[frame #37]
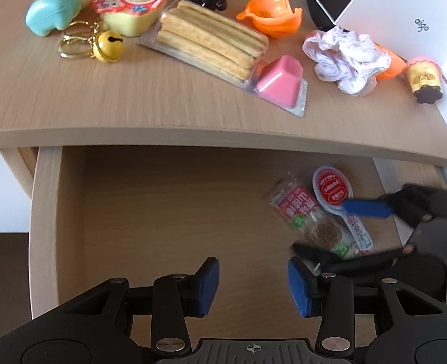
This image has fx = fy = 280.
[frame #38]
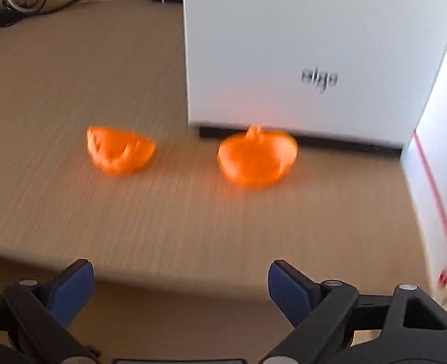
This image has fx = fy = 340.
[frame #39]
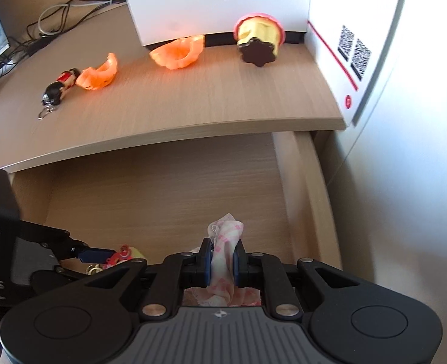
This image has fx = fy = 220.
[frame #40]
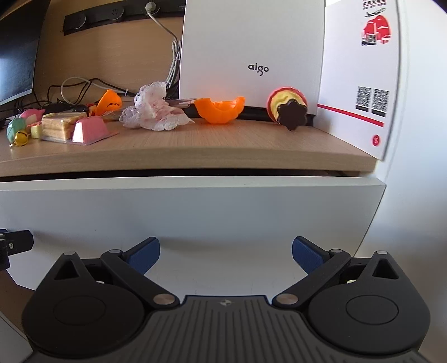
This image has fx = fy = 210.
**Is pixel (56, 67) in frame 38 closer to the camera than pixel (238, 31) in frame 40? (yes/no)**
No

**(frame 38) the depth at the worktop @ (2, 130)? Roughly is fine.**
About 33 centimetres

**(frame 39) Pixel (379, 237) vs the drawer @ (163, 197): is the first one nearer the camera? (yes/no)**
Yes

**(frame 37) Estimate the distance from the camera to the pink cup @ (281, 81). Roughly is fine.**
About 16 centimetres

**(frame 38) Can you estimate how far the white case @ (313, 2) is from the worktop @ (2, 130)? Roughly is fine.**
About 34 centimetres

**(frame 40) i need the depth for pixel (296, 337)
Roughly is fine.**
About 4 centimetres

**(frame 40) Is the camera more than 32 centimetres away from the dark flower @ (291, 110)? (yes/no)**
No

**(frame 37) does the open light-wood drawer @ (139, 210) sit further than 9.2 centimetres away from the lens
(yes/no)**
Yes

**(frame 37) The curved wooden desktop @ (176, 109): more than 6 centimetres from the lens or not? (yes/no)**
Yes

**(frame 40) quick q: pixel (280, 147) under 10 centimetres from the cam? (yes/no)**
No

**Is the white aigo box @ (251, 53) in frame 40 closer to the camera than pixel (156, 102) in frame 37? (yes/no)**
No

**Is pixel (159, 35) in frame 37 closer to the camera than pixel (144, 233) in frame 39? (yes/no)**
Yes

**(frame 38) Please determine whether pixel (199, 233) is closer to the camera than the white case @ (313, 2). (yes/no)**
No

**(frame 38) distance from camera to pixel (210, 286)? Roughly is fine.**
About 23 centimetres

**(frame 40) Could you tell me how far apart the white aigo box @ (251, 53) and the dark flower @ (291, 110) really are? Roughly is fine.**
About 10 centimetres

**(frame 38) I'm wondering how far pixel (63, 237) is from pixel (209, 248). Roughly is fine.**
About 11 centimetres

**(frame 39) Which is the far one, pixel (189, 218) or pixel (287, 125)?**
Pixel (189, 218)

